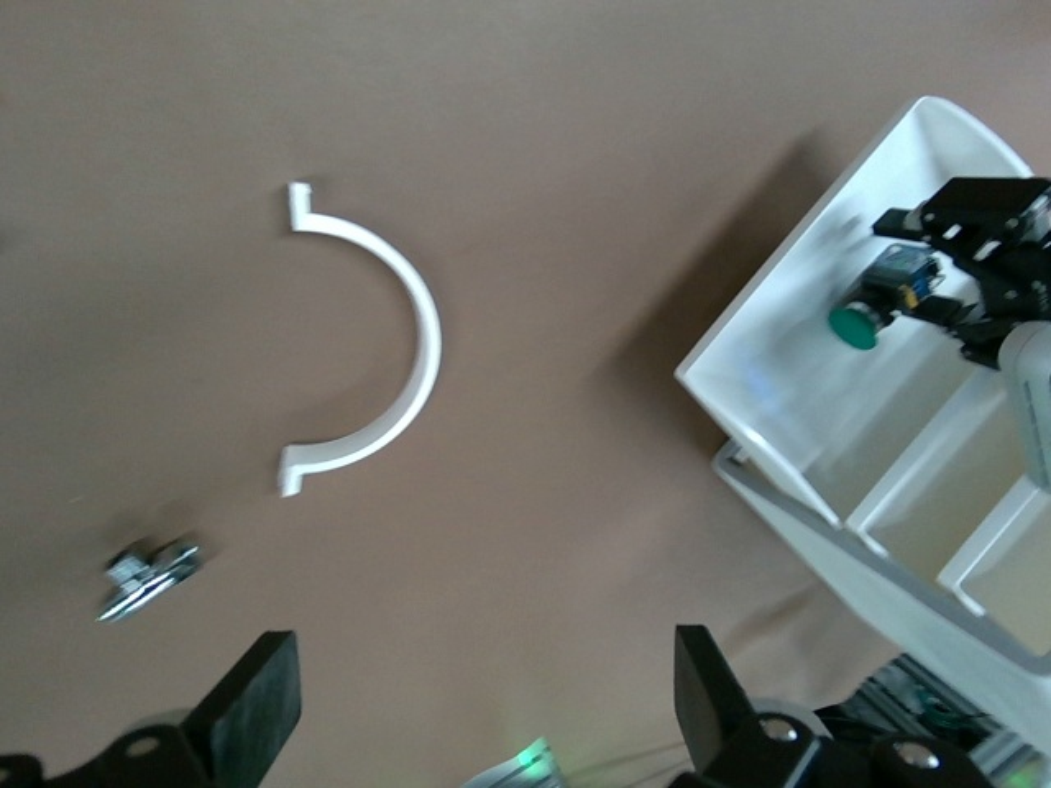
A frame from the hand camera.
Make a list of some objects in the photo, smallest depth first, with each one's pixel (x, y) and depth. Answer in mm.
1. shiny chrome metal part: [138, 577], 396 mm
2. white curved plastic handle: [296, 462], 407 mm
3. white plastic bin: [895, 470], 437 mm
4. white plastic tray: [969, 453], 444 mm
5. white plastic tray: [825, 419], 489 mm

